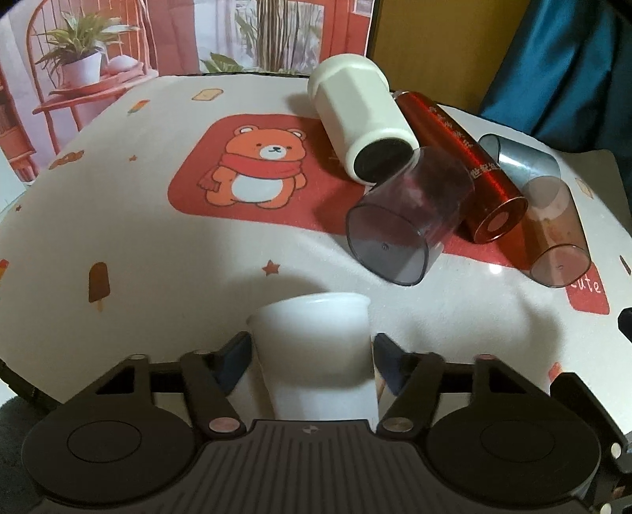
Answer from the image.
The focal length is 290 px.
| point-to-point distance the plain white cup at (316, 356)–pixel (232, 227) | 14.0 cm |
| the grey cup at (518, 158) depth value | 22.8 cm |
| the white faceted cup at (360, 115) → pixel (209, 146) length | 16.4 cm |
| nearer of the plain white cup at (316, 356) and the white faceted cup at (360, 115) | The plain white cup |
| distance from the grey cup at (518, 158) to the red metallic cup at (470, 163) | 7.5 cm |
